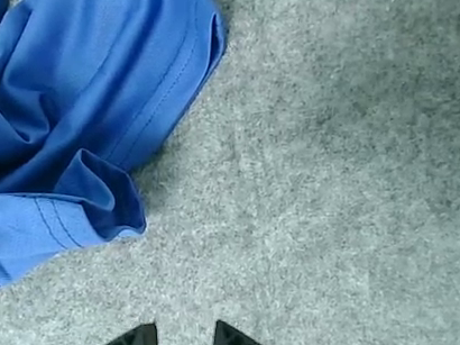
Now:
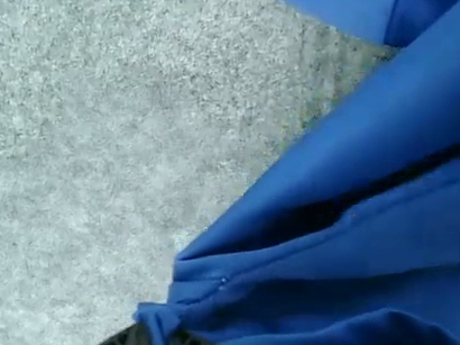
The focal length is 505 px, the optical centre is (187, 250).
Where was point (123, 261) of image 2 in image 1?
[92, 276]
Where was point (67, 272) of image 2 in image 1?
[46, 292]
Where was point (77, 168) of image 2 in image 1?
hidden
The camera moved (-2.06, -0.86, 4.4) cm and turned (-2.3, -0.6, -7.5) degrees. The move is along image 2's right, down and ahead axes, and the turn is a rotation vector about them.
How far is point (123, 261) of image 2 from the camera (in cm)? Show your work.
In image 1: (92, 276)
Lens distortion: small
Without the rotation = (92, 276) rotated by (2.3, 0.6, 7.5) degrees = (96, 243)
Shift in x = 96 - 123 = -27 px
Pixels from centre = 96 - 187 = -91 px
Depth = (focal length * move right - pixels from centre * move ahead) / shift = (505 * (-2.06) - (-91) * 4.4) / (-27) = (-1040.3 - (-400.4)) / (-27) = -639.9 / (-27) = 23.7 cm
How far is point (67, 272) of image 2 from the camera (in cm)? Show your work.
In image 1: (46, 292)
Lens distortion: small
Without the rotation = (46, 292) rotated by (2.3, 0.6, 7.5) degrees = (49, 253)
Shift in y = 253 - 272 = -19 px
Pixels from centre = 253 - 250 = 3 px
Depth = (focal length * move down - pixels from centre * move ahead) / shift = (505 * (-0.86) - 3 * 4.4) / (-19) = (-434.3 - 13.2) / (-19) = -447.5 / (-19) = 23.6 cm
